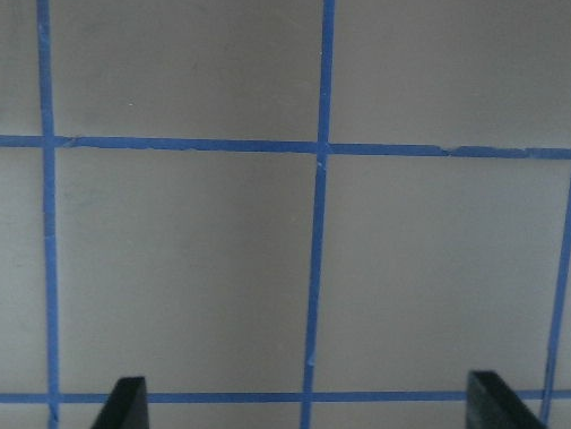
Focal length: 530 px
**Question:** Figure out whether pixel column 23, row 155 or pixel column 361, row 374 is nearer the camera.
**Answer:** Pixel column 23, row 155.

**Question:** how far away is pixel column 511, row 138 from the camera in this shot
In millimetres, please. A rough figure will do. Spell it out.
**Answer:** Four hundred eighty-five millimetres.

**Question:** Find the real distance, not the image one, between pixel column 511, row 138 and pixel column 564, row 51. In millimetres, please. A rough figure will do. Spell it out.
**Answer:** Eighty-nine millimetres.

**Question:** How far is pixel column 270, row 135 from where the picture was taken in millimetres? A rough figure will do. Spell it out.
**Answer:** Four hundred sixty-one millimetres.

